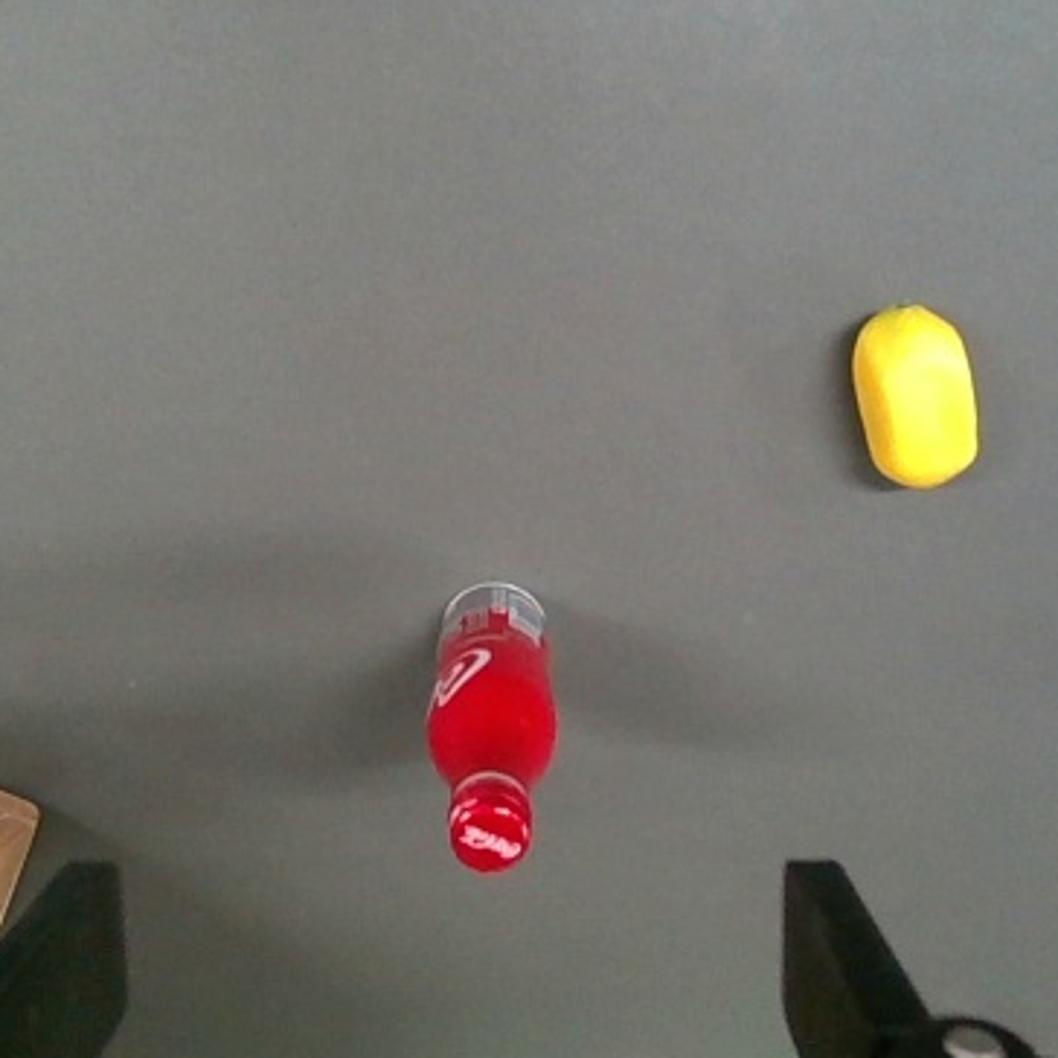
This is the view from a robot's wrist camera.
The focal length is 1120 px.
Query: Determine the physical width of the red cap.
Result: about 28 millimeters
Query: Give me the direct distance from the bottle @ (492, 701) to the red cap @ (492, 815).
Result: about 63 millimeters
Query: Depth of the bottle from the viewer?
Result: about 431 millimeters
Query: Estimate how far from the lens the red cap is.
Result: about 375 millimeters
